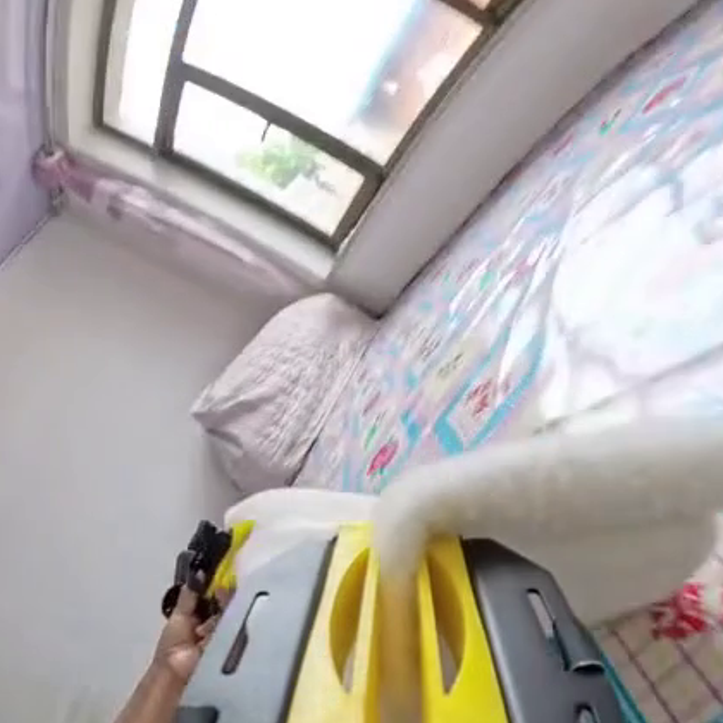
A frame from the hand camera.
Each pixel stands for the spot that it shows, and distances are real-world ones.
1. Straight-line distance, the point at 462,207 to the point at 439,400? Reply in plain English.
The estimated distance from the point at 439,400 to the point at 462,207 is 1.50 metres.
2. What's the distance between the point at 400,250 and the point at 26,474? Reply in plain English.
The point at 400,250 and the point at 26,474 sit about 2.46 metres from each other.
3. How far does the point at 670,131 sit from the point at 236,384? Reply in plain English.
The actual distance between the point at 236,384 and the point at 670,131 is close to 2.26 metres.
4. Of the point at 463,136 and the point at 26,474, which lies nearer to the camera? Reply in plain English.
Weighing the point at 463,136 against the point at 26,474 for camera distance, the nearer is the point at 463,136.
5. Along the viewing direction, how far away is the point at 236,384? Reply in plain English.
The point at 236,384 is at a depth of 2.63 metres.
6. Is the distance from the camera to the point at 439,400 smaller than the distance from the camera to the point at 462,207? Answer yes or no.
Yes
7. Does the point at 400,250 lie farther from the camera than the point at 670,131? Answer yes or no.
Yes
